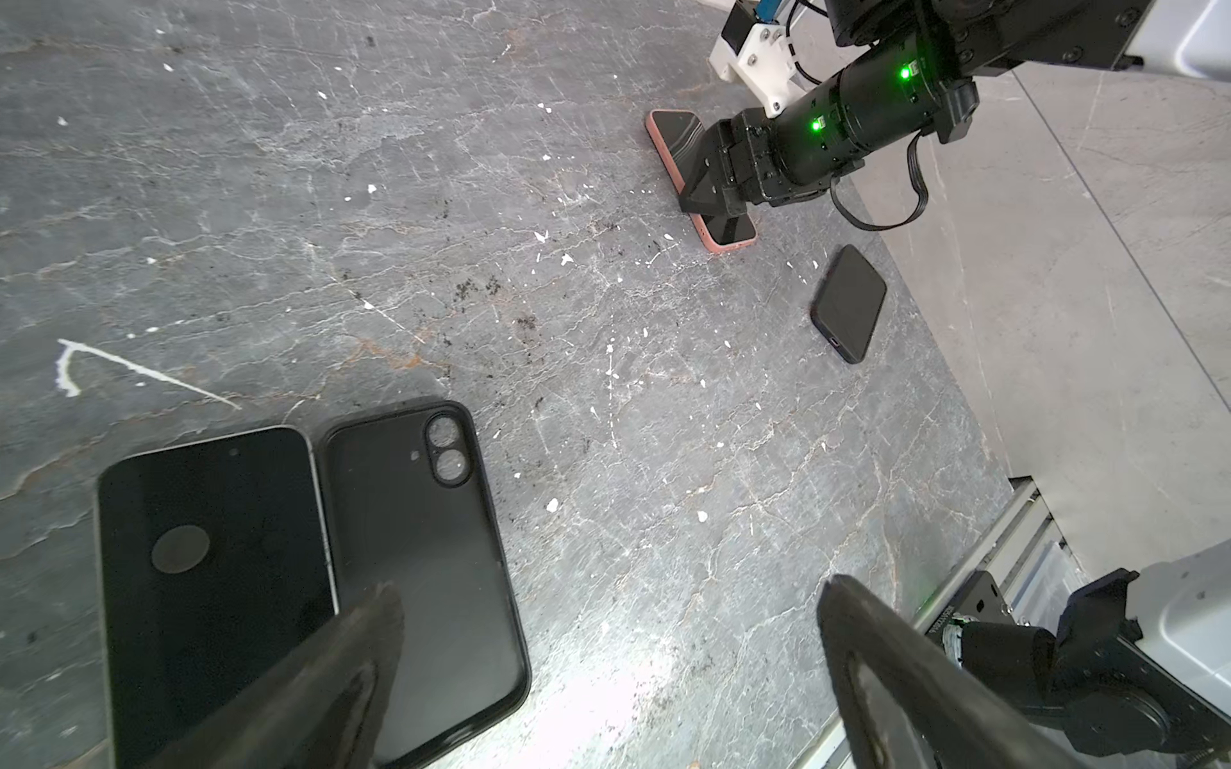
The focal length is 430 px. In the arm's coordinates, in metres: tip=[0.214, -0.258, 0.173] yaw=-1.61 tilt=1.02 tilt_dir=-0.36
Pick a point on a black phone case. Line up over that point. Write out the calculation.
Black phone case: at (412, 527)
Going straight down, the gripper lands at: (472, 605)
Gap right in the picture ≈ -0.035 m
Gap up in the picture ≈ 0.034 m
Picture right, in the arm's axes = (cos(yaw), sin(yaw)) = (cos(-1.61), sin(-1.61)) = (-0.039, -0.999)
Picture up, in the arm's axes = (-sin(yaw), cos(yaw)) = (0.999, -0.039)
Move = gap right × picture right + gap up × picture up = -0.035 × (-0.039, -0.999) + 0.034 × (0.999, -0.039) = (0.035, 0.034) m
Target = tip + move = (0.214, -0.258) + (0.035, 0.034) = (0.249, -0.224) m
Distance to move = √(0.035² + 0.034²) = 0.049 m
Already lined up (within 0.02 m)? 0.049 ≥ 0.02, so no
